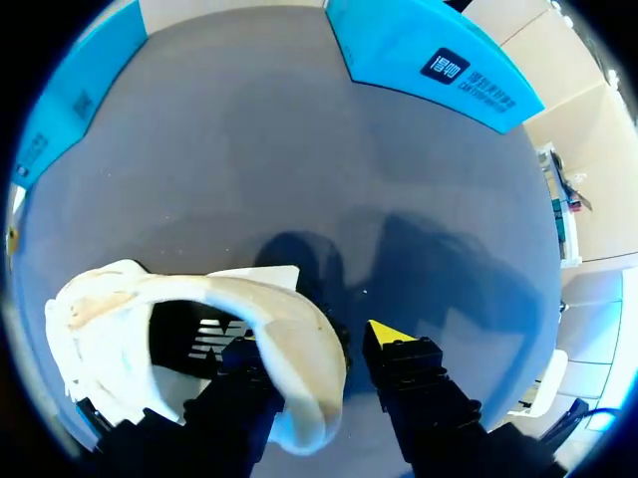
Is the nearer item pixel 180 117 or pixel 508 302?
pixel 180 117

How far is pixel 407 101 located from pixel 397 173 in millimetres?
128

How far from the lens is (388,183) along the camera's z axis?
0.636 ft

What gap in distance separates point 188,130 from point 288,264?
0.167 m

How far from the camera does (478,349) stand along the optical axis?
208 millimetres

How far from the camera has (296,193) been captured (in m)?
0.169

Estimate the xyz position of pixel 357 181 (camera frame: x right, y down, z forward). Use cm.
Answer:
(2.2, -5.8, 18.5)

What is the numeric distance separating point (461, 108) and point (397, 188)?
22.7 cm

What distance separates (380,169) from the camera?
0.193 meters

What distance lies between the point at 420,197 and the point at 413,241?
0.160ft

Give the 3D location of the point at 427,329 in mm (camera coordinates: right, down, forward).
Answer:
(96, 87, 188)

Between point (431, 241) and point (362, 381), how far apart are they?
0.155m

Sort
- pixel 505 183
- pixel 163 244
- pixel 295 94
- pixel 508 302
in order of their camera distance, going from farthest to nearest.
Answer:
pixel 505 183
pixel 508 302
pixel 295 94
pixel 163 244

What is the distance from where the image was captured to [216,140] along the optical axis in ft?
0.509

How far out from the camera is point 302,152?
17.5cm

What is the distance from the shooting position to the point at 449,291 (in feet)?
0.657

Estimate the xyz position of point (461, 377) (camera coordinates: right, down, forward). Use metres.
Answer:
(0.168, 0.175, 0.196)

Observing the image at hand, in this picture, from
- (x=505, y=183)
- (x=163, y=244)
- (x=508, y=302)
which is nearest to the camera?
(x=163, y=244)

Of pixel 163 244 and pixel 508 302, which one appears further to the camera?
pixel 508 302

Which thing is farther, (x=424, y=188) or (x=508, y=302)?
(x=508, y=302)

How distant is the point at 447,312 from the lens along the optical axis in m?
0.197

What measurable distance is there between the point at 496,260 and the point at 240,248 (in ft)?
1.034

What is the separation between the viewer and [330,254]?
0.562ft
